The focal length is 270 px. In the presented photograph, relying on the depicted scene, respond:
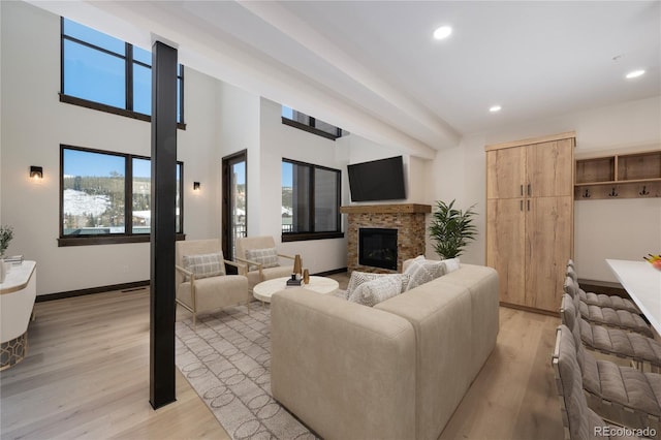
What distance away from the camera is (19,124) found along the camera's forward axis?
3.83 m

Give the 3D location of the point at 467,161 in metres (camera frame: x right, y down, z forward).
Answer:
(2.41, -1.03, 4.80)

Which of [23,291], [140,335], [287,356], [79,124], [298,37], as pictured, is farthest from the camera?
[79,124]

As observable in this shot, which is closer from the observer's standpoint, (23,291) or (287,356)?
(287,356)

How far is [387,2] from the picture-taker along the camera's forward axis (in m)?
1.86

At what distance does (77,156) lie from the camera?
4.38 metres

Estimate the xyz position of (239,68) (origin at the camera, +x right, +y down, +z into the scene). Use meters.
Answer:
(-0.75, -1.24, 2.25)

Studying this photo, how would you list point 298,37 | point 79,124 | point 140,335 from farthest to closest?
1. point 79,124
2. point 140,335
3. point 298,37

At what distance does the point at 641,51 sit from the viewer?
7.96 ft

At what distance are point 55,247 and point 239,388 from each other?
4121 mm

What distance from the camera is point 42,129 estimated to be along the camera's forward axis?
13.1ft

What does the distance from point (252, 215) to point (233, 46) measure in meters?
3.10

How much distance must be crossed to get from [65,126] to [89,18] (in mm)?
3624

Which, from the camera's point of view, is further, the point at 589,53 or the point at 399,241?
the point at 399,241

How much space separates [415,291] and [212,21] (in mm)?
2249

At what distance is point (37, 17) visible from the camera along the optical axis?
4008mm

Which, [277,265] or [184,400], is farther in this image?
[277,265]

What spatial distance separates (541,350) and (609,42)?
2799mm

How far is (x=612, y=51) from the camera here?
95.0 inches

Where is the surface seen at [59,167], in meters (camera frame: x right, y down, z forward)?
(-4.12, -0.79, 4.15)

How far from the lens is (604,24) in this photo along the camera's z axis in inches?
81.8

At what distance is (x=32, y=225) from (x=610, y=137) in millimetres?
8098

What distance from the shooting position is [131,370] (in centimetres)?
230
